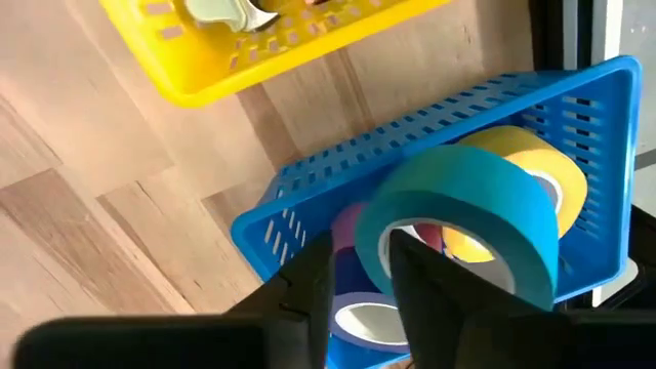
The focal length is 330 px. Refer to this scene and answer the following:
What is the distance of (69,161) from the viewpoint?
0.508 feet

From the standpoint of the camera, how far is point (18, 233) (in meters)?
0.170

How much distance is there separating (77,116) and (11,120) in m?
0.026

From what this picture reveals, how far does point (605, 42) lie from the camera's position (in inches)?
5.62

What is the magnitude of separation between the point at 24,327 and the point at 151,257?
98 mm

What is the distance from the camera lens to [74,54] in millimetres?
133

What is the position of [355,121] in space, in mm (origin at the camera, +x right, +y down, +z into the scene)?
(10, -31, 165)

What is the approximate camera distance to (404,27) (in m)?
0.147

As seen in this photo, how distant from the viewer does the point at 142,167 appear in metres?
0.161

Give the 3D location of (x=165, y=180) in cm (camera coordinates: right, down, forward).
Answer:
(-8.5, -0.2, 16.6)

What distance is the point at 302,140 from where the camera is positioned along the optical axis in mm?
166

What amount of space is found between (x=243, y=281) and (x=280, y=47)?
0.154 metres

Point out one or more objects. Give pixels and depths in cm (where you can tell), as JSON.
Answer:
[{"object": "pink roll", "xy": [353, 221]}, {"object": "yellow roll", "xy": [542, 163], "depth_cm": 12.7}, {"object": "blue basket", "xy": [492, 113], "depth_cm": 11.3}, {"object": "teal-blue tape roll", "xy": [466, 221]}, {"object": "purple-rimmed roll", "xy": [358, 318], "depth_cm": 15.4}]

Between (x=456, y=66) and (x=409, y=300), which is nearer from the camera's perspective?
(x=409, y=300)

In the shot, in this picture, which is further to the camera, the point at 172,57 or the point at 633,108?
the point at 633,108

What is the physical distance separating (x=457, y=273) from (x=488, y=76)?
0.126 m

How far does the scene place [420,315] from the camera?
0.253ft

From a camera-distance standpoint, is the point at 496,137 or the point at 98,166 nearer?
the point at 496,137
